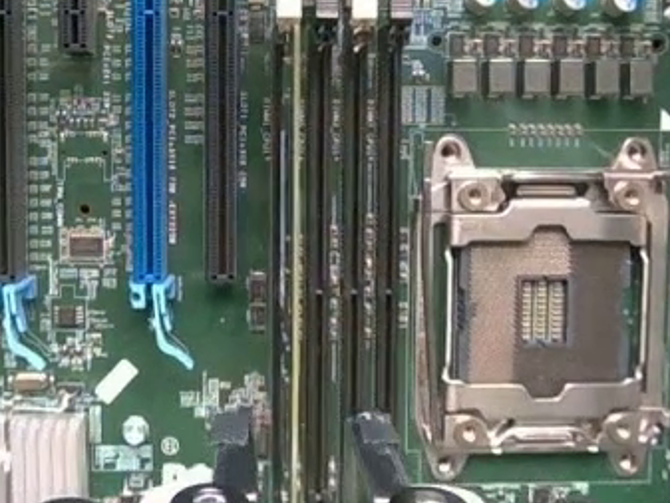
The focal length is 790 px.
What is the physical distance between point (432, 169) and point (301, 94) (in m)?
0.04

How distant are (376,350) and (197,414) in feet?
0.19

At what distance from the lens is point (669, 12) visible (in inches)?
9.38

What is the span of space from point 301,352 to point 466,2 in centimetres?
11.3

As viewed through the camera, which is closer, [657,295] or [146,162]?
[146,162]

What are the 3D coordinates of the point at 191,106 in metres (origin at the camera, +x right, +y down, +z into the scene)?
(-0.042, -0.042, 0.223)

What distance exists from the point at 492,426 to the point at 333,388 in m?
0.05

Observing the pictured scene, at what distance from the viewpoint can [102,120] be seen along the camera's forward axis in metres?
0.22

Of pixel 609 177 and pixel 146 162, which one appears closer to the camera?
pixel 146 162

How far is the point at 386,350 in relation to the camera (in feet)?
0.78

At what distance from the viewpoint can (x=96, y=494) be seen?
235mm

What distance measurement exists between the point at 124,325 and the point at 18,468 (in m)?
0.05

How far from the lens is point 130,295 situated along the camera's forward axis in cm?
22.8

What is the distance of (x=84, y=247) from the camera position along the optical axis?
223mm

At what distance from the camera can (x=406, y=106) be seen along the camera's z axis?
23.1cm

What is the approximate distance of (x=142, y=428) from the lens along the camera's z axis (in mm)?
232

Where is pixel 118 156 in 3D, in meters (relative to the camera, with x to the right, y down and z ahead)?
(-0.063, -0.028, 0.222)

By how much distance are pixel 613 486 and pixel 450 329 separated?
7.3 cm

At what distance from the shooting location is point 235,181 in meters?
0.23

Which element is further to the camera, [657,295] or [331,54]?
[657,295]

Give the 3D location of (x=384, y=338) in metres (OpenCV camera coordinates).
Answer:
(0.014, 0.025, 0.238)
